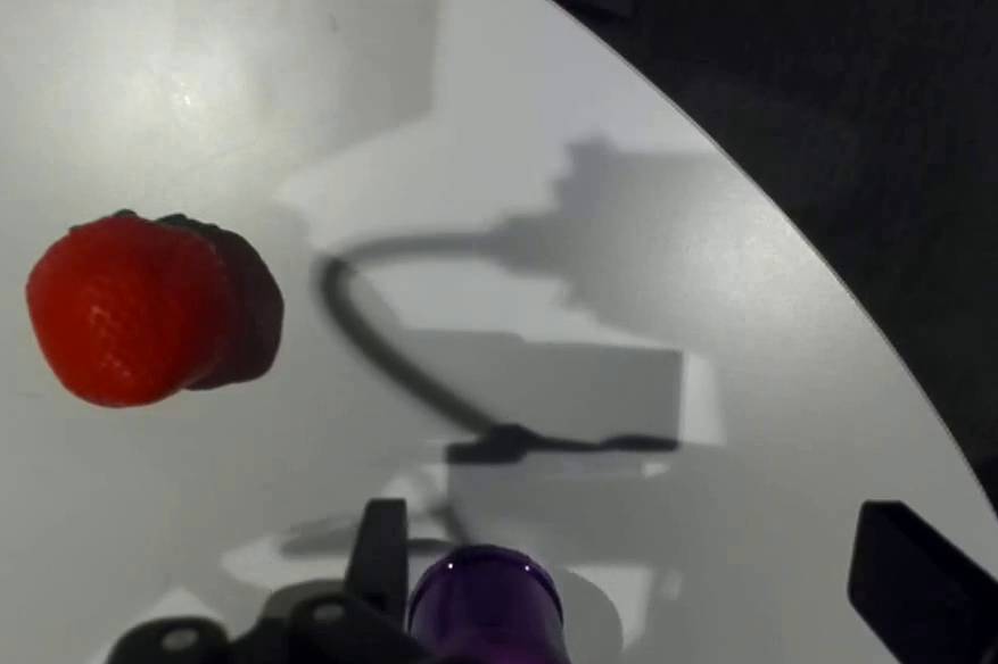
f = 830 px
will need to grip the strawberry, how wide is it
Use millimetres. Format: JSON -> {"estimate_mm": 60}
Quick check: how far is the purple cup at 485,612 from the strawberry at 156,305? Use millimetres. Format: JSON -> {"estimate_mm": 109}
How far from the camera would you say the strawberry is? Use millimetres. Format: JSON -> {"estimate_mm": 183}
